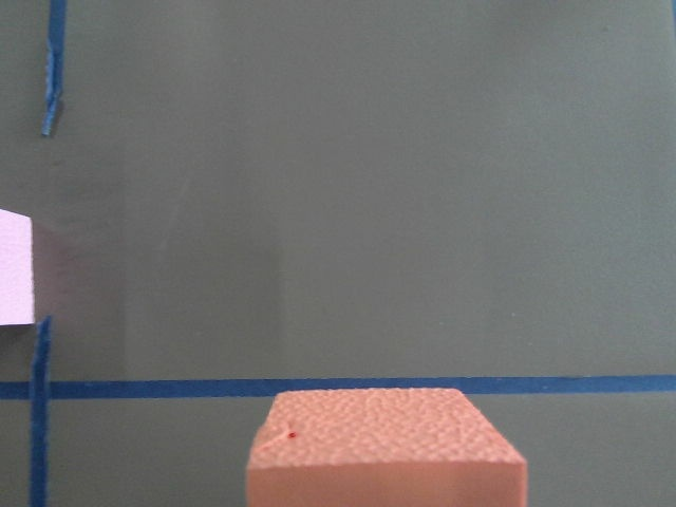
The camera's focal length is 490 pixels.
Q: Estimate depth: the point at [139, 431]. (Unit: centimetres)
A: It's 27.2 centimeters away.
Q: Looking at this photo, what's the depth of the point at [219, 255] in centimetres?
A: Close to 28.5 centimeters.
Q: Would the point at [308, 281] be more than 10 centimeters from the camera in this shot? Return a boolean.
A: true
